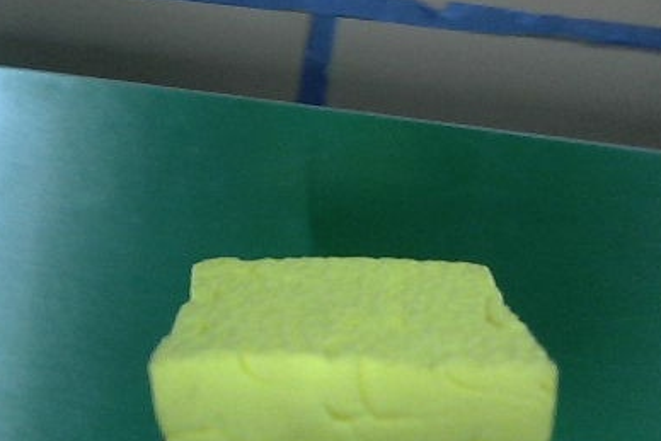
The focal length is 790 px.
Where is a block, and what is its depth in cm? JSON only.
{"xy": [343, 397], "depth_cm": 11.7}
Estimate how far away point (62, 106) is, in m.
0.207
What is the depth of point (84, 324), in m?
0.208
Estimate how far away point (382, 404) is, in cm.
11.7
